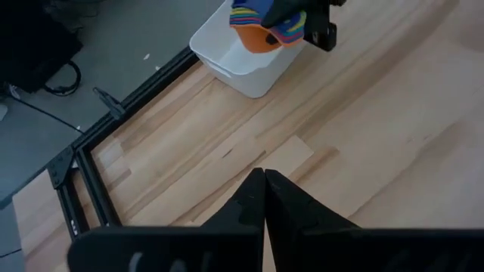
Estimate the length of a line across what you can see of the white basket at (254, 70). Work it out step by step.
Physical size ~ 16.1 cm
Edges: (202, 26), (282, 72)
Size in the image = sqrt((282 - 202)**2 + (72 - 26)**2) = 92 px
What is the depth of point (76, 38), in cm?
208.1
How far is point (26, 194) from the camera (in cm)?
47.9
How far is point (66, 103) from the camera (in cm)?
185.6
